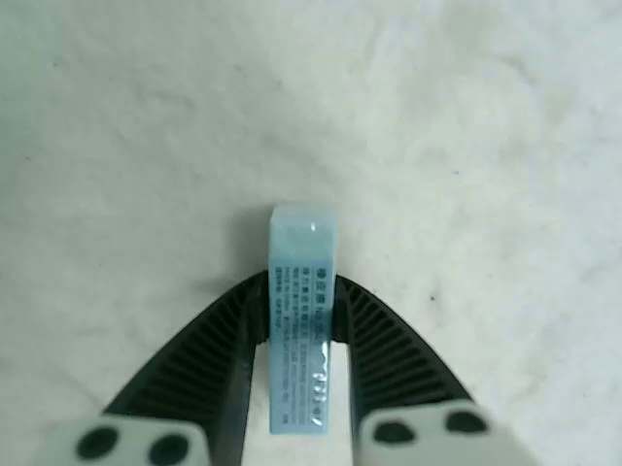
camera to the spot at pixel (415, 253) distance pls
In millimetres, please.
126mm
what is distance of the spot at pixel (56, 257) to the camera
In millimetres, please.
127mm
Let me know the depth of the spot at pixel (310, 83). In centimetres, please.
11.5cm
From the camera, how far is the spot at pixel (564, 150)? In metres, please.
0.123m
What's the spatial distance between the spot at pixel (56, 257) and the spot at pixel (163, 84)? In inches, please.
2.3in
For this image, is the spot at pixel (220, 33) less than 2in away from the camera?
no
